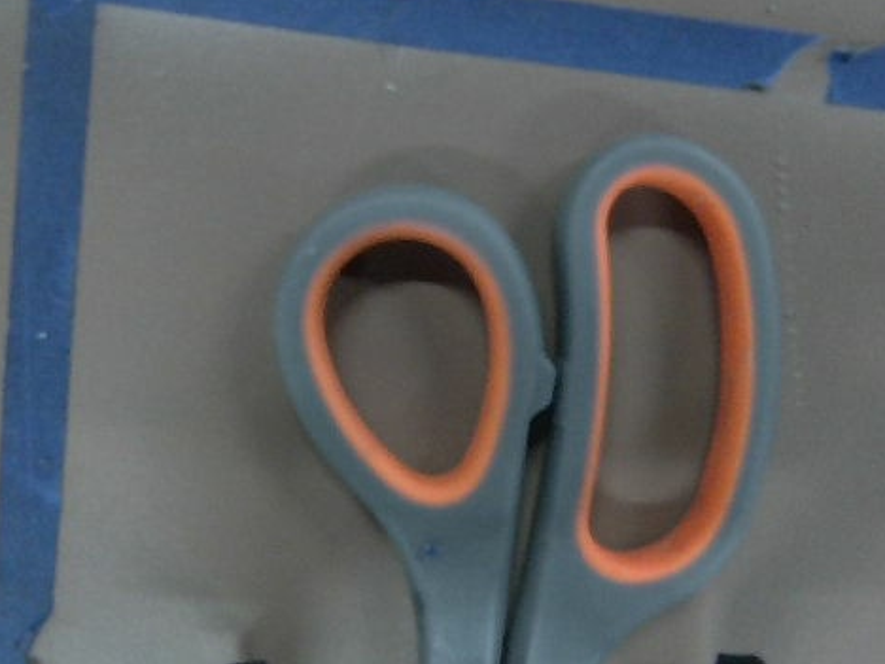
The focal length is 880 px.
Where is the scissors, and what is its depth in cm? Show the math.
Position in the image: (513, 661)
Edges: (384, 528), (774, 407)
Size in pixels = √((774 - 384)² + (528 - 407)²) = 408 px
Real size ≈ 6.7 cm
Distance from the camera = focal length · real size / size in pixels = 880 · 6.7 / 408 = 14.5 cm
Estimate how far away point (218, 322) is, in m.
0.140
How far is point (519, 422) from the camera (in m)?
0.138
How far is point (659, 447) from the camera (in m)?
0.147
